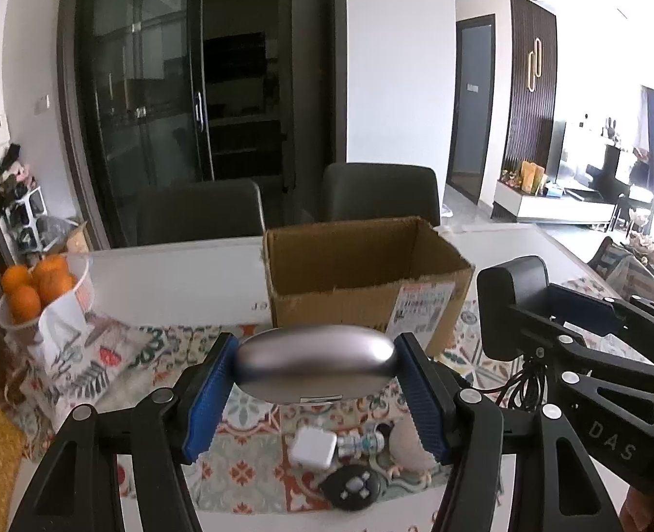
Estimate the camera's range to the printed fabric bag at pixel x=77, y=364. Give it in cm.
Roughly 28.2 cm
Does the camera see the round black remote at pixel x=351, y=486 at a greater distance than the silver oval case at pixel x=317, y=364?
Yep
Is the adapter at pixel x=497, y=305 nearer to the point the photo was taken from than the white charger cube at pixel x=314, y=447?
Yep
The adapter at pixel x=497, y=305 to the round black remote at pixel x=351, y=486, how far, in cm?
Roughly 22.4 cm
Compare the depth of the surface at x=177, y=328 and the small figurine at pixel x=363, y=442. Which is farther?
The surface at x=177, y=328
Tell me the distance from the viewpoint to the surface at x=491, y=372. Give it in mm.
Roughly 371 mm
